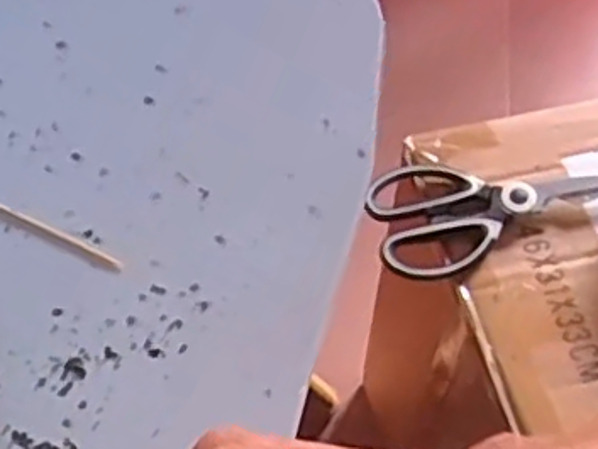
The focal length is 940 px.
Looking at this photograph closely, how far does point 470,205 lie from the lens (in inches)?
25.24

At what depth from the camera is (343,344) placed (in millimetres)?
1116

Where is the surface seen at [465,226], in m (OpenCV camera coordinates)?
(0.112, 0.001, 0.634)

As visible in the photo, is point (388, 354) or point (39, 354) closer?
point (39, 354)

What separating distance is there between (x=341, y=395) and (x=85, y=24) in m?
0.760

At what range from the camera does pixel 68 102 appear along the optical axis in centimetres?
38.1

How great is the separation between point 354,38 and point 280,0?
3.8 cm

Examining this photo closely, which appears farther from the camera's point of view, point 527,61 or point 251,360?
point 527,61

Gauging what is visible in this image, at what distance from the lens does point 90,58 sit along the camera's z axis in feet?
1.287

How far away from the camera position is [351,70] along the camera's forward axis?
0.385 metres

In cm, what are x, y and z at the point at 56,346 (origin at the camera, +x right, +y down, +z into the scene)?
(-8.4, 4.2, 32.7)

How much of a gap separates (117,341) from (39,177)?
0.253 feet

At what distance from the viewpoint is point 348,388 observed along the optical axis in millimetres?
1108

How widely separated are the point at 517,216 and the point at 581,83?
4.013ft

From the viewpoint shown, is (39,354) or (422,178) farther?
(422,178)

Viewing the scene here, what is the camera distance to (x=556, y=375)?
23.13 inches

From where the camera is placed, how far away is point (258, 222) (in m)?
0.354

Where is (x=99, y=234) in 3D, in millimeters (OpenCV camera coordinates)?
(-74, 4, 350)

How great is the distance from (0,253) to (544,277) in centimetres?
39.1

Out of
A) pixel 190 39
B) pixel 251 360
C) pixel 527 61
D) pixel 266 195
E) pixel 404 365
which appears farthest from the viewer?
pixel 527 61

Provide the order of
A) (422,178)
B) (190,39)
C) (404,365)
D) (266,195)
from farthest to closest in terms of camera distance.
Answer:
(404,365)
(422,178)
(190,39)
(266,195)

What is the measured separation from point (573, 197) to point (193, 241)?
38.5cm

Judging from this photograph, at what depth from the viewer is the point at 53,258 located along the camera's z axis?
345mm
